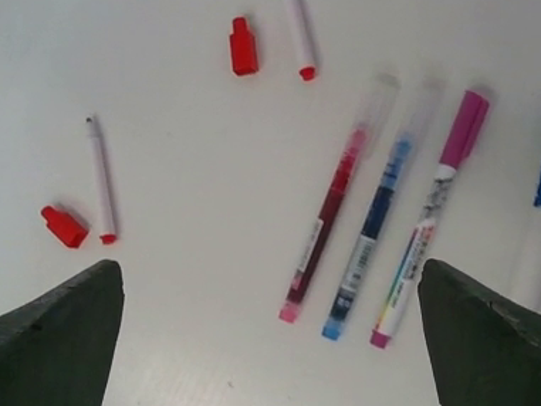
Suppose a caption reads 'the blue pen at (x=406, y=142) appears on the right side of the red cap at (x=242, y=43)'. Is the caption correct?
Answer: yes
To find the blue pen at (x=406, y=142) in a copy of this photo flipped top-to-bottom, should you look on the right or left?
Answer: right
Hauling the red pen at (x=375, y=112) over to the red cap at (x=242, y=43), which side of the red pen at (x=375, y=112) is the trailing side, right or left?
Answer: right
